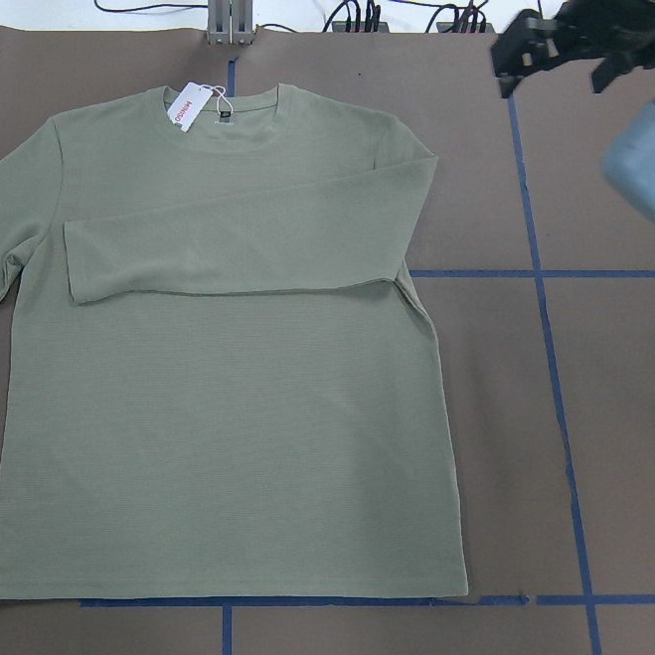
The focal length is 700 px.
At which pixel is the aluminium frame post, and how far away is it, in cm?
(231, 22), 99.0 cm
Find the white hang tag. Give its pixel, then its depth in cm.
(191, 101), 98.4 cm
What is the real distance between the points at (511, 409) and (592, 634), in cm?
25.7
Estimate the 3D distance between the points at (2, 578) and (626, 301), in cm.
82.6
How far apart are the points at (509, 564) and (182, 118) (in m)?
0.714
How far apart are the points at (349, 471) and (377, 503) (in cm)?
4.7
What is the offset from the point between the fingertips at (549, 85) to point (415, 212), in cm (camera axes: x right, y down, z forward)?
-6.8, 7.0, 24.8
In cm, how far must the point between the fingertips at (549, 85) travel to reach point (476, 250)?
27.2
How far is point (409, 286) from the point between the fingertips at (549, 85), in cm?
28.8
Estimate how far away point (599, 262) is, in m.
0.904
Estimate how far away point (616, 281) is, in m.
0.897
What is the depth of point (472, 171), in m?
0.963
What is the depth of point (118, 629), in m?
0.744
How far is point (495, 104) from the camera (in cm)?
99.7
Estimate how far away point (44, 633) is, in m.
0.742
